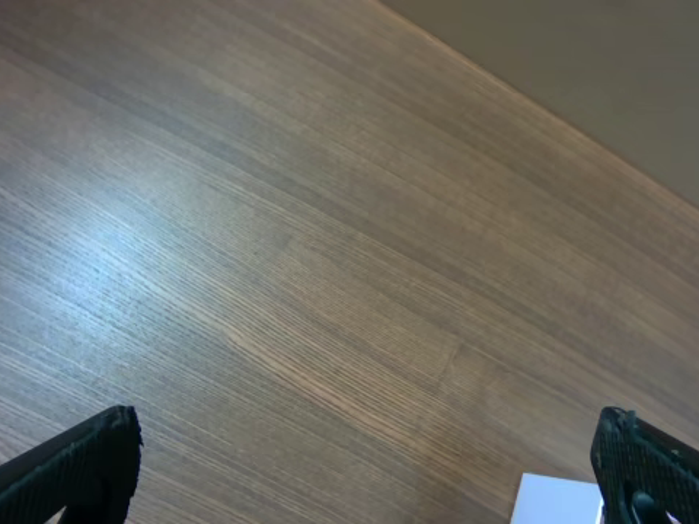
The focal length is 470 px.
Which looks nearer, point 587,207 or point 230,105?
point 230,105

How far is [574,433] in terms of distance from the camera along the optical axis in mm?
385

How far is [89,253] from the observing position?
355 mm

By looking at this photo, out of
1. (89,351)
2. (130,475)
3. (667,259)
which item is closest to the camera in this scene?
(130,475)

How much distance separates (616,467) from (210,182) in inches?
14.42

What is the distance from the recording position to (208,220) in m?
0.384

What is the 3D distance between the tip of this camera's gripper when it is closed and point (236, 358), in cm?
27.2

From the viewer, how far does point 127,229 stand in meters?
0.367

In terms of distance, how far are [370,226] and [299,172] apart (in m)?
0.078

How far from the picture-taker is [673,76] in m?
0.411

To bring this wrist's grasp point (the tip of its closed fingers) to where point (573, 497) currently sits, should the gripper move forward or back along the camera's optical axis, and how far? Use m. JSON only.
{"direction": "forward", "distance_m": 0.203}

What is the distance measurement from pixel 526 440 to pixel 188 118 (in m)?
0.390

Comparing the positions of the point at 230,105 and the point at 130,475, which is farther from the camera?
the point at 230,105

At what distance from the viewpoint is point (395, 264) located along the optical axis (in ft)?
1.328

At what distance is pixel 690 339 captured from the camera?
0.443 meters

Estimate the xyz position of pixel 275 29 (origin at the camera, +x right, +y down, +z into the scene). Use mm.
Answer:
(-72, -228, 467)

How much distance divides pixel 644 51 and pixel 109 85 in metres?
0.468

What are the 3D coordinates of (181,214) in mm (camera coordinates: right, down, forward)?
(-133, -38, 380)

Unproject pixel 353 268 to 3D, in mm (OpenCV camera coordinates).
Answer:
(3, 5, 395)

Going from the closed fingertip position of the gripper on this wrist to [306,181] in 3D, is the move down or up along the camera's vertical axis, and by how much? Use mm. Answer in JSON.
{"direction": "up", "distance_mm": 104}

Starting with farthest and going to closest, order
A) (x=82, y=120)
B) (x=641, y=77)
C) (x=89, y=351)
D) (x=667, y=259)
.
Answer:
(x=667, y=259) > (x=641, y=77) > (x=82, y=120) > (x=89, y=351)

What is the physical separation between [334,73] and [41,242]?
0.292 metres

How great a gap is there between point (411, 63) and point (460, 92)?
6.0cm

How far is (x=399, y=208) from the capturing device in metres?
0.425

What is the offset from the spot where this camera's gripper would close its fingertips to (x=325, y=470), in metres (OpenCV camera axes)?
(-0.020, 0.115, 0.241)

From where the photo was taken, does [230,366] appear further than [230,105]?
No

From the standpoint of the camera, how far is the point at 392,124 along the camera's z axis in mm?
456
